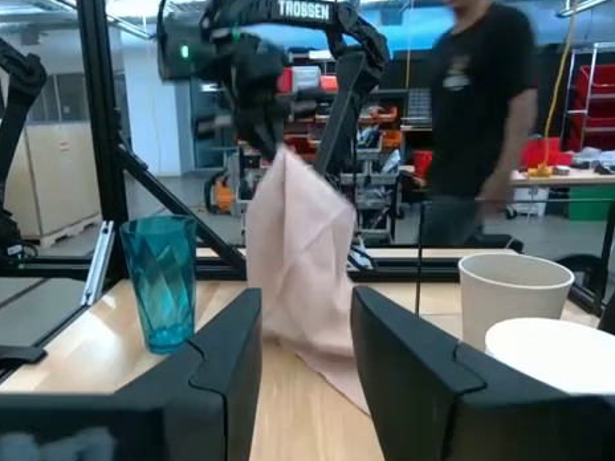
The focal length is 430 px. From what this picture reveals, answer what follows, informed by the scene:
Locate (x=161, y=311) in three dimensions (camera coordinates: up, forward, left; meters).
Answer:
(-0.096, 0.491, 0.174)

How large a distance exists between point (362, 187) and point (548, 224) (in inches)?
95.22

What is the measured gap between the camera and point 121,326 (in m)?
0.564

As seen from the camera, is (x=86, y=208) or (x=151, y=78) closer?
(x=86, y=208)

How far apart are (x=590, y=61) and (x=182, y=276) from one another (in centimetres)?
445.9

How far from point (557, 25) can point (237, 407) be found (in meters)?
5.503

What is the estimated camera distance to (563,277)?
0.348 metres

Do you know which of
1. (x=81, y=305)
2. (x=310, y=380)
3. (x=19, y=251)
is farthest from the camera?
(x=19, y=251)

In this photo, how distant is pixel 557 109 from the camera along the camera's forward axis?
386.4 cm

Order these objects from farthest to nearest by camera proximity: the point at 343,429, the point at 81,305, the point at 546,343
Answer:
the point at 81,305 → the point at 343,429 → the point at 546,343

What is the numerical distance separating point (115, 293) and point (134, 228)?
0.232 m

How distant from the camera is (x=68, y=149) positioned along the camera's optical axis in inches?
138.82

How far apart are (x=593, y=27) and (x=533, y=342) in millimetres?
5392

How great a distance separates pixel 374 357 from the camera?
0.292 ft

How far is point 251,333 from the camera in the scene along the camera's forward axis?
0.079 metres

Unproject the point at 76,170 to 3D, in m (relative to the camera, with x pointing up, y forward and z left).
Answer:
(0.538, 3.608, 2.060)

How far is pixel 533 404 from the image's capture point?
4.6 centimetres

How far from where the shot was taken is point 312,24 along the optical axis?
0.648 meters

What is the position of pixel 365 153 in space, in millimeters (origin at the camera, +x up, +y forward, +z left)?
(397, 2231, -287)

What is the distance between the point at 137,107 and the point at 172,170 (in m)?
0.805

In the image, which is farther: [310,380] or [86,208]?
[86,208]

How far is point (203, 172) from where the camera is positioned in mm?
4948
